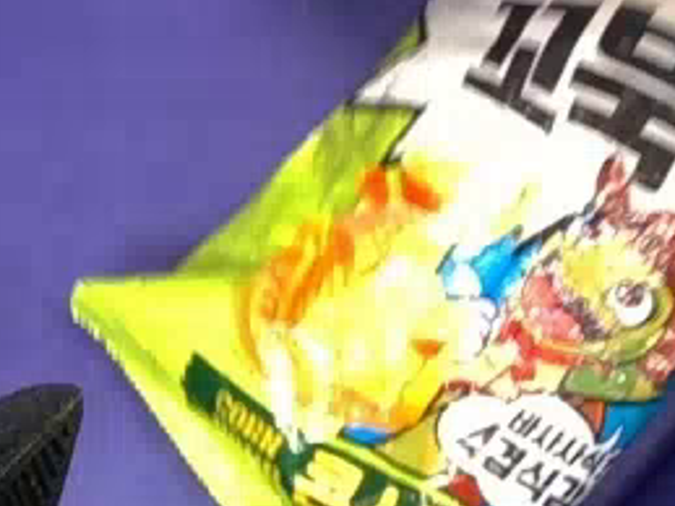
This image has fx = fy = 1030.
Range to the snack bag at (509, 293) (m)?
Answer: The camera is 0.297 m from the snack bag at (509, 293).
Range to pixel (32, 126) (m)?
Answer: The camera is 0.365 m from pixel (32, 126).
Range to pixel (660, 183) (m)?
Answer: The camera is 0.299 m from pixel (660, 183).
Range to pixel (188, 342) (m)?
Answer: The camera is 0.312 m from pixel (188, 342).
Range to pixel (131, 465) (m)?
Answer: The camera is 0.350 m from pixel (131, 465).
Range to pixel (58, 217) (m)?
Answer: The camera is 0.361 m from pixel (58, 217).
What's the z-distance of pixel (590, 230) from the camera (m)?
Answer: 0.298 m.
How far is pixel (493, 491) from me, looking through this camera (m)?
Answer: 0.300 m.
